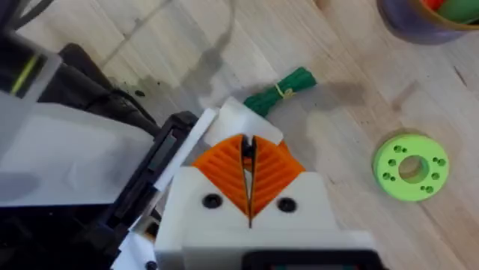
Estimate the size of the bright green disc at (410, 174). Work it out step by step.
Actual span ≈ 8.8 cm
Edges: (410, 134), (410, 200)
Apparent span = 200 - 134 = 66 px
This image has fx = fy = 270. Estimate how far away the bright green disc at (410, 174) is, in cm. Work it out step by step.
Depth = focal length · actual span / apparent span = 270 · 8.8 / 66 = 36.0 cm
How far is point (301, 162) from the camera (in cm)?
38.7
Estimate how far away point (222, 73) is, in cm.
37.8
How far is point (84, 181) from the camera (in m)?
0.17
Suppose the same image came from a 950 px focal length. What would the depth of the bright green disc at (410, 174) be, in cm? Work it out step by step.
Depth = focal length · actual span / apparent span = 950 · 8.8 / 66 = 126.7 cm
